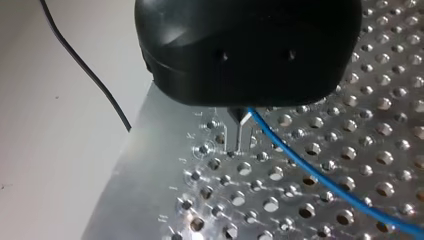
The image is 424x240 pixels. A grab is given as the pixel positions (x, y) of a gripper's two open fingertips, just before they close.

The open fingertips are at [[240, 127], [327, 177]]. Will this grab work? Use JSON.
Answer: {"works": true}

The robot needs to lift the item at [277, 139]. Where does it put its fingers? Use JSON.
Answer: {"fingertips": [[253, 134], [388, 216]]}

